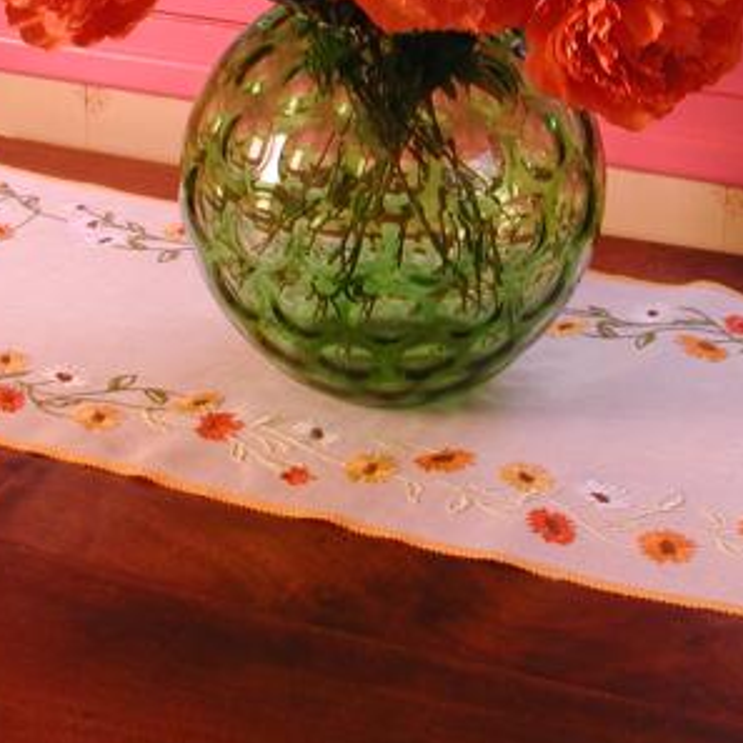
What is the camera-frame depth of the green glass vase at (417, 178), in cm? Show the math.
Opposite edges: (179, 197), (604, 197)
True size parallel to the image plane ~ 25.9 cm
Size in the image = 604 - 179 = 425 px
Focal length ~ 1820 px
Distance = focal length * true size / size in the image = 1820 * 25.9 / 425 = 110.9 cm
